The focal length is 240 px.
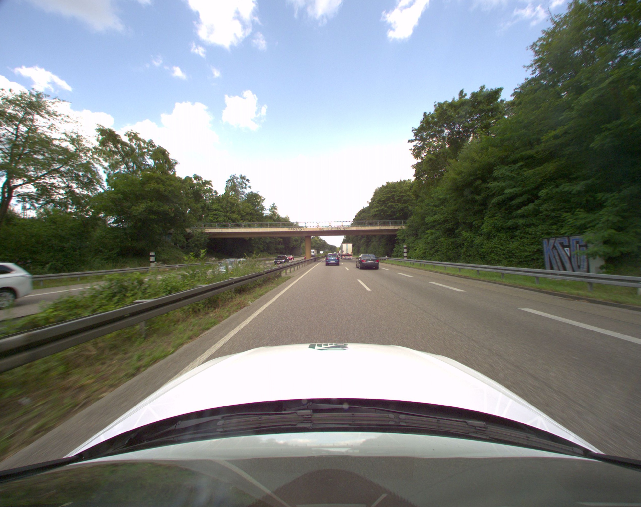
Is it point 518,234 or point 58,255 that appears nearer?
point 518,234

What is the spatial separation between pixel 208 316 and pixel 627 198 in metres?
17.2

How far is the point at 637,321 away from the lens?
521cm

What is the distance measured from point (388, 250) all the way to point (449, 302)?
42601 mm

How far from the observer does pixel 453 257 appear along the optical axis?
2164cm

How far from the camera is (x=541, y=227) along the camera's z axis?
1281cm

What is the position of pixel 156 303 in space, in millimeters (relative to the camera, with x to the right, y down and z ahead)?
(-2904, 868, 4125)

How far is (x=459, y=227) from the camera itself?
69.5 ft

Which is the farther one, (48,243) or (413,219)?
(413,219)

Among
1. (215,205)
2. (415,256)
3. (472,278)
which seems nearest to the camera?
(472,278)

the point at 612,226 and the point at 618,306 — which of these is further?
the point at 612,226

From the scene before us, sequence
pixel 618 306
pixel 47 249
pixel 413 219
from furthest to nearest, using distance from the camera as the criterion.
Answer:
pixel 413 219 → pixel 47 249 → pixel 618 306

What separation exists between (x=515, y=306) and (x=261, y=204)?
70266mm

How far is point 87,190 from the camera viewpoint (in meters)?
16.6

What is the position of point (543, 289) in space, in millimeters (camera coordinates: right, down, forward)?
(8522, 1437, 9332)

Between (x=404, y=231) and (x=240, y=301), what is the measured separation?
3511 cm

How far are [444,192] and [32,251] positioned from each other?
30.3 meters

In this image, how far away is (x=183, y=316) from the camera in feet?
17.8

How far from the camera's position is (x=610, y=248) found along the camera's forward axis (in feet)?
30.8

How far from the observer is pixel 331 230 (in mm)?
41423

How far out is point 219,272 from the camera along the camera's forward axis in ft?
28.9

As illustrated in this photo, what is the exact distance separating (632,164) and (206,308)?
18677mm

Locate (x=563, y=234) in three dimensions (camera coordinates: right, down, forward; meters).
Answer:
(11.69, -0.85, 11.74)
